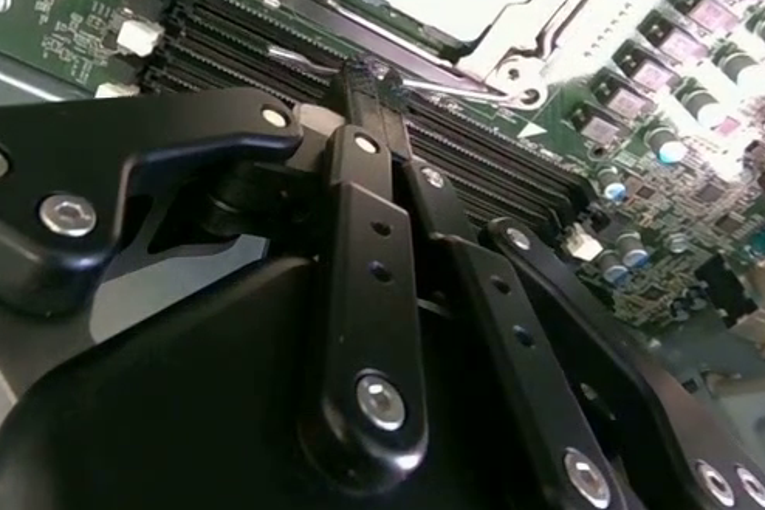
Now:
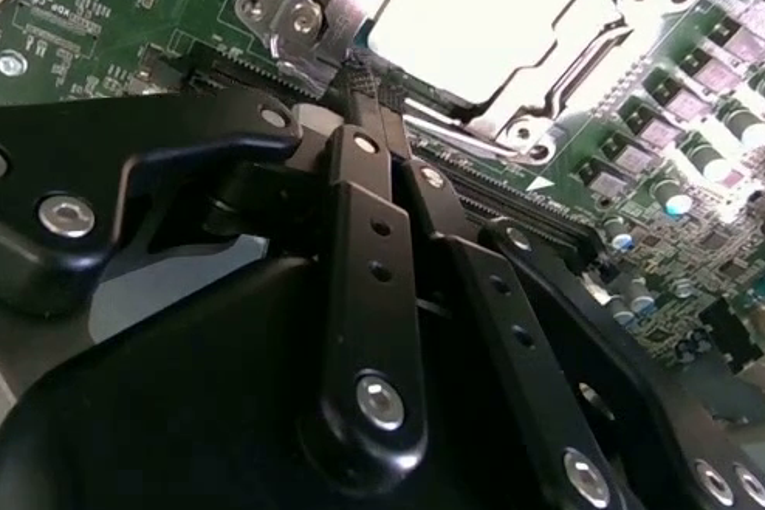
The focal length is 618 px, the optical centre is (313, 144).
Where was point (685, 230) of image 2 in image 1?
[680, 181]
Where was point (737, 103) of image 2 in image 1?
[734, 45]
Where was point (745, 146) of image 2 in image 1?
[741, 91]
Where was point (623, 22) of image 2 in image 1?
out of view
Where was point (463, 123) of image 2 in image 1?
[452, 63]
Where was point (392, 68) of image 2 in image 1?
[379, 6]
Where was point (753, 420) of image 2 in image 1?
[747, 376]
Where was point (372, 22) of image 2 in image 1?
out of view
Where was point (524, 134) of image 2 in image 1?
[514, 75]
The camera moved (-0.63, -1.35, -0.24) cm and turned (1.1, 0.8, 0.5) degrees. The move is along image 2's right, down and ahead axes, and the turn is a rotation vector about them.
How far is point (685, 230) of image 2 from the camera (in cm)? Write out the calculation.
Same point in image 1: (680, 181)
Lens distortion: small
Without the rotation = (680, 181) rotated by (-1.1, -0.8, -0.5) degrees = (669, 189)
Parallax in y = 189 - 230 = -41 px
Pixels from centre = 189 - 144 = 45 px
Depth = (focal length · move down - pixels from centre · move ahead) / parallax = (618 · (-1.35) - 45 · (-0.24)) / (-41) = (-834.3 - (-10.8)) / (-41) = -823.5 / (-41) = 20.1 cm
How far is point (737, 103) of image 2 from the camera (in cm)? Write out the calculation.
Same point in image 1: (734, 45)
Lens distortion: small
Without the rotation = (734, 45) rotated by (-1.1, -0.8, -0.5) degrees = (719, 54)
Parallax in y = 54 - 103 = -49 px
Pixels from centre = 54 - 144 = -90 px
Depth = (focal length · move down - pixels from centre · move ahead) / parallax = (618 · (-1.35) - (-90) · (-0.24)) / (-49) = (-834.3 - 21.6) / (-49) = -855.9 / (-49) = 17.5 cm
